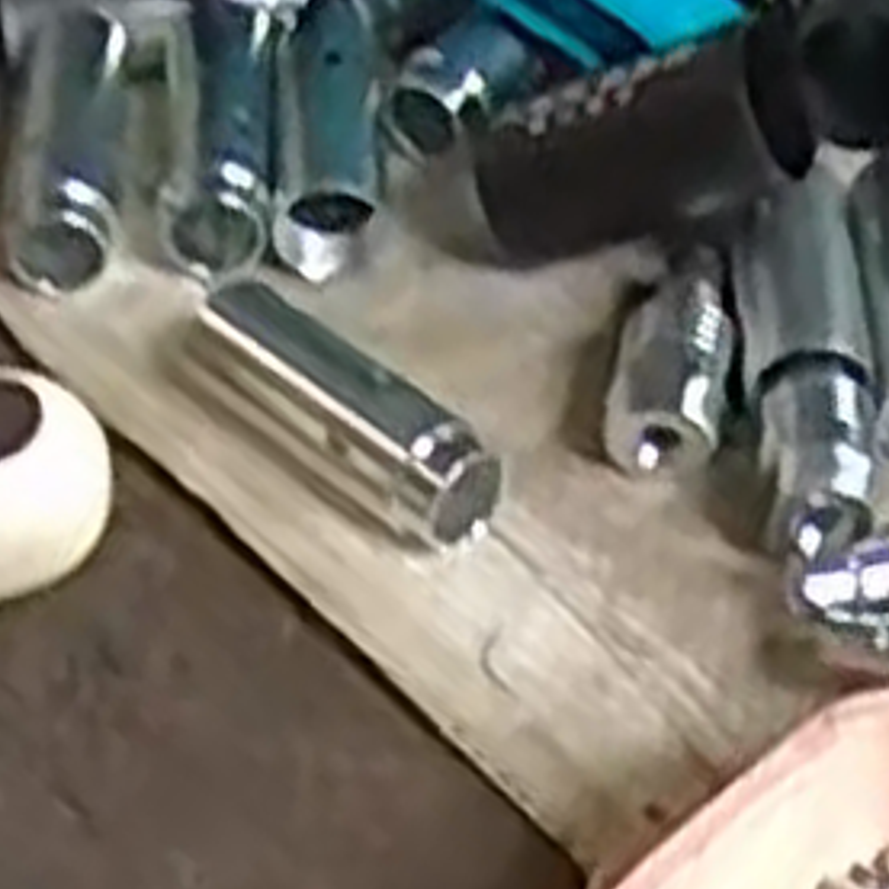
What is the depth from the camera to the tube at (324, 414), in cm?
43.5
